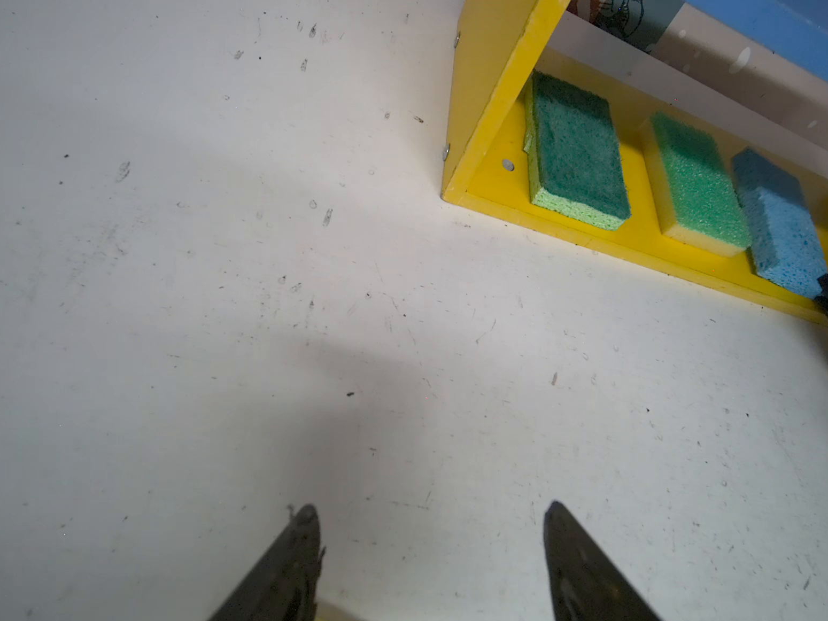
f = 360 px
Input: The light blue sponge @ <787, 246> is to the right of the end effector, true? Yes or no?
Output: yes
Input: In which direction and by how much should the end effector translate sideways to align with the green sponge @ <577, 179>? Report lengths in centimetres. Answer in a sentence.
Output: Relative to the jaws, the side-to-side position of the green sponge @ <577, 179> is 10cm to the right.
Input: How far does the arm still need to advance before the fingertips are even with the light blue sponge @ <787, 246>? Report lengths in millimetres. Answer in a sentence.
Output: The gripper's remaining advance to be level with the light blue sponge @ <787, 246> is 232mm.
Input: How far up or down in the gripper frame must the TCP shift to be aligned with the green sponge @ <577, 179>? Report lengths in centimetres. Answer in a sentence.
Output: The gripper's vertical error to the green sponge @ <577, 179>, expressed in its own frame, is 5cm up.
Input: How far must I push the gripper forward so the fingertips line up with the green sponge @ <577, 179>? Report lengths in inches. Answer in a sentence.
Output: The approach depth from the fingertips to the green sponge @ <577, 179> is about 7in.
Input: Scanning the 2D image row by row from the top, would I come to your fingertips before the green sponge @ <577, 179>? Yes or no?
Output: No.
